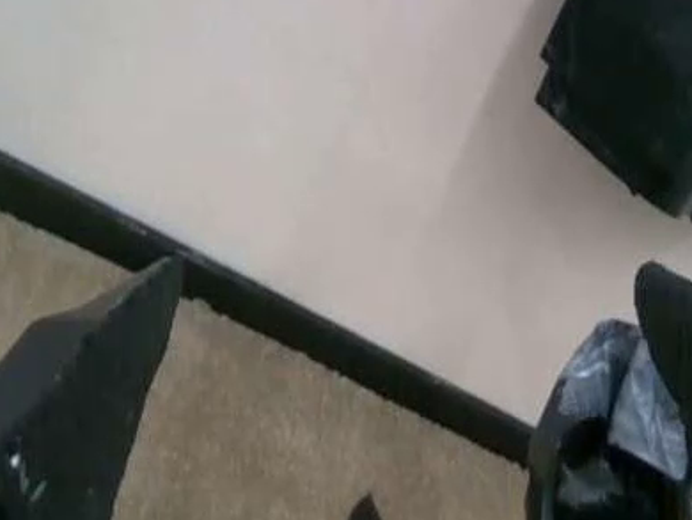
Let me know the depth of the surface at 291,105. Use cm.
52.5 cm
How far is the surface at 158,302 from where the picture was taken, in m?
0.115 m
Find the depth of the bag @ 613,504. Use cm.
29.9 cm
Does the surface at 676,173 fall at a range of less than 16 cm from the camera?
no
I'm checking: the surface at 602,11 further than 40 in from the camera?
no
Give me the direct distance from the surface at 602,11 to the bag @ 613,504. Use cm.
24.4 cm
